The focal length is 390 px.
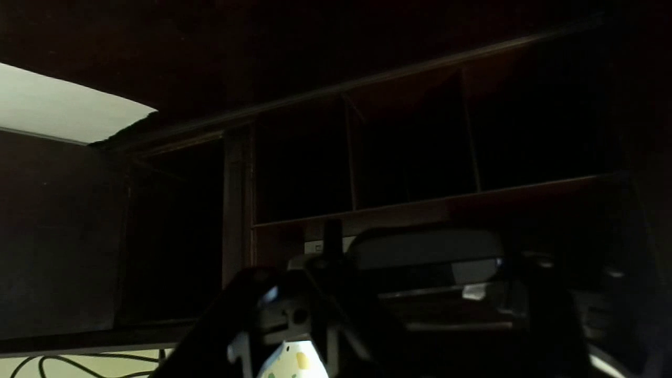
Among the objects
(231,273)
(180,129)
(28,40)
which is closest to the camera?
(28,40)

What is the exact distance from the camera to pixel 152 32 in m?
0.30

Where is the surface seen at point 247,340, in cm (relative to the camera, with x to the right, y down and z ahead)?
(-2.2, 3.6, 9.2)

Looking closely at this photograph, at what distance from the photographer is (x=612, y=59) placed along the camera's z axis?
1.055 feet

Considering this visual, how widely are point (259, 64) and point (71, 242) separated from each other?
32.2 centimetres

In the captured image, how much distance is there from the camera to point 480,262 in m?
0.14

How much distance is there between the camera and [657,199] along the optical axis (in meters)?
0.28

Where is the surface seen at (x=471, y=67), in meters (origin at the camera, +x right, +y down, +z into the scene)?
(0.131, -0.122, 0.381)

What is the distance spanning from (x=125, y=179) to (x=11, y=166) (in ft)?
0.39

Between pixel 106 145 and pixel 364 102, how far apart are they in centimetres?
33.8

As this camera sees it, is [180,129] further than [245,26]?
Yes

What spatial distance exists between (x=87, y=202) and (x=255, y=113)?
9.65 inches

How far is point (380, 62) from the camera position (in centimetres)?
37.0

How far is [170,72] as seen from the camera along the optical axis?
1.180 feet

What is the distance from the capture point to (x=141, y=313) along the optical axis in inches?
19.89

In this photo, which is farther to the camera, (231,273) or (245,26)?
(231,273)

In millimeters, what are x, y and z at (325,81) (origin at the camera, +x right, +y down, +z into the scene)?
(-14, -114, 399)

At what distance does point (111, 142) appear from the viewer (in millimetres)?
491

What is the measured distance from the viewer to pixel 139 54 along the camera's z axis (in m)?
0.33

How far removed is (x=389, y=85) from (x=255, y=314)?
344 mm

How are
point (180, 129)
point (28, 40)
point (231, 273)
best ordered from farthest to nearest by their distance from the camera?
point (180, 129) → point (231, 273) → point (28, 40)

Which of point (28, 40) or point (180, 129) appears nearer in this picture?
point (28, 40)

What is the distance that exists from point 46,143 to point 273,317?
484 mm
